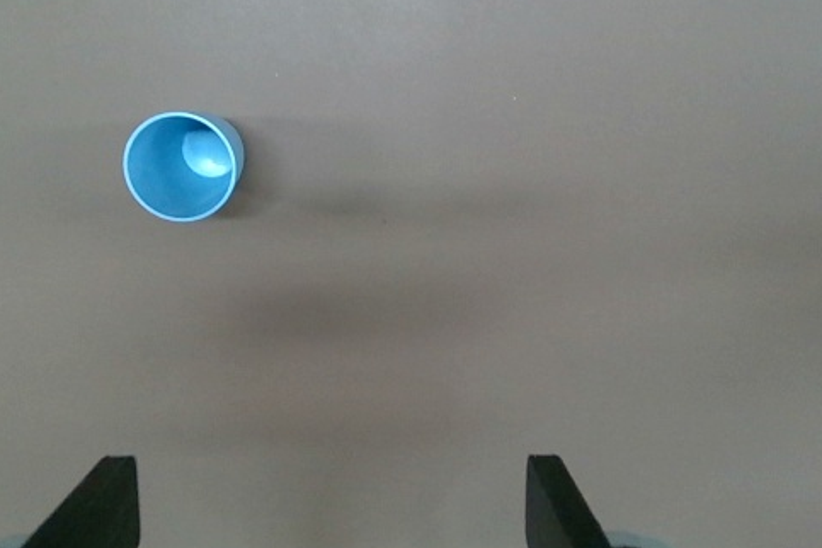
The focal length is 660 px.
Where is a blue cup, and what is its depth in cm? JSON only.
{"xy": [184, 160], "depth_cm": 56.2}
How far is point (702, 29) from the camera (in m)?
0.547
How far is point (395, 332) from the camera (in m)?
0.614
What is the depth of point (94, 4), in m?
0.526
